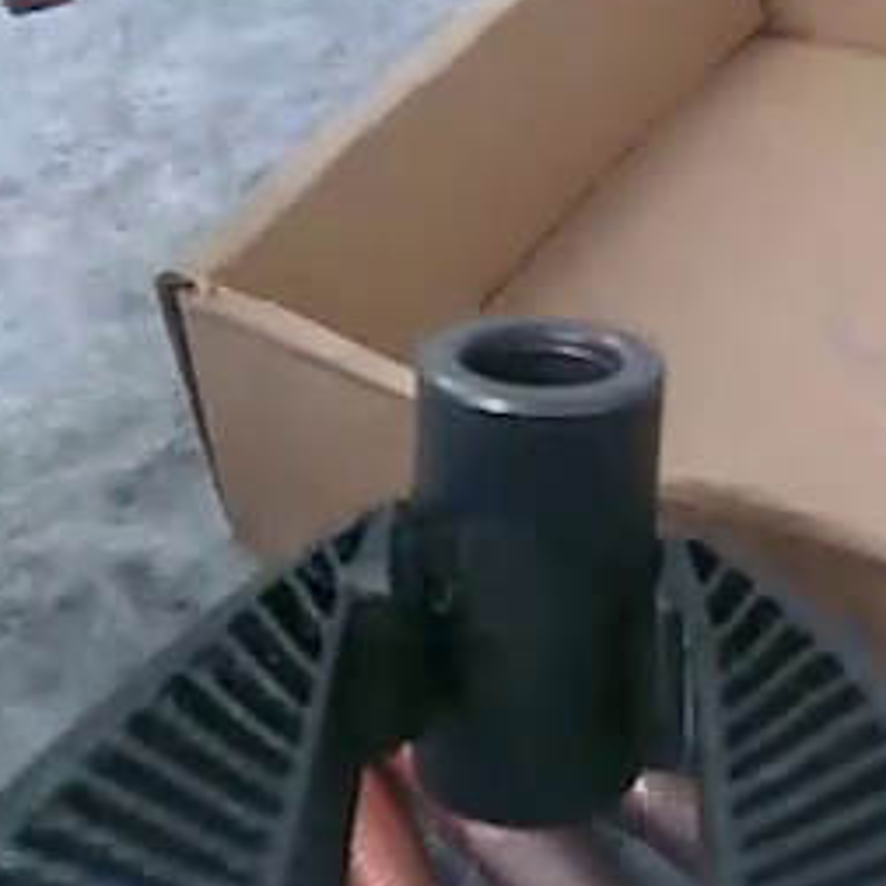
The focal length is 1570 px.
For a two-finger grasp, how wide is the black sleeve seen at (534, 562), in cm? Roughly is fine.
2 centimeters

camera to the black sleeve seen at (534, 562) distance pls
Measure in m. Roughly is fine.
0.11 meters

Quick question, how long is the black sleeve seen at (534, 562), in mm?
37 millimeters

